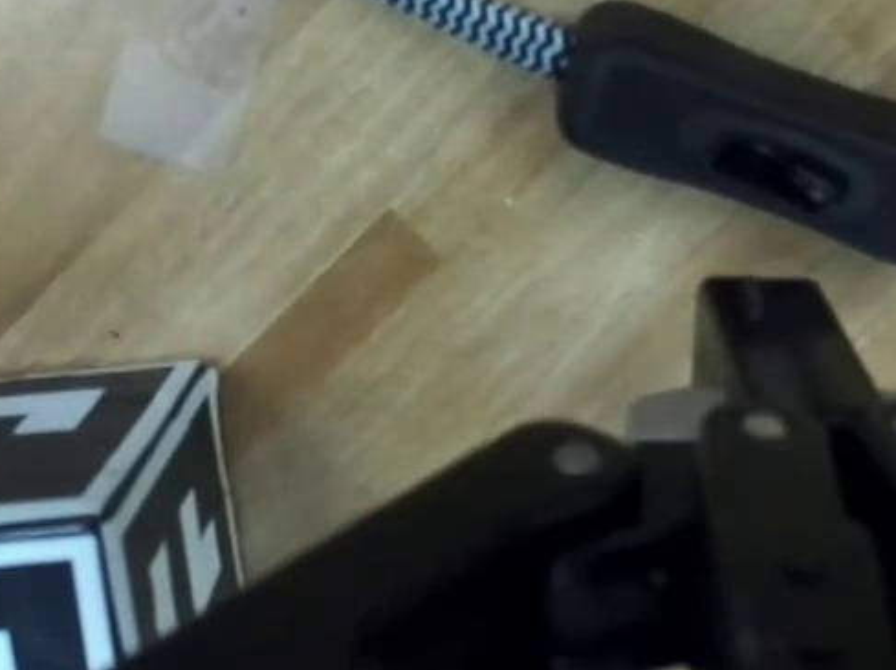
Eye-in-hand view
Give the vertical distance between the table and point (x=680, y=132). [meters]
0.016
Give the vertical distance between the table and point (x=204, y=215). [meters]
0.000
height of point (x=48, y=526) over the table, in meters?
0.057
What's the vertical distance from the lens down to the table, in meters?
0.185
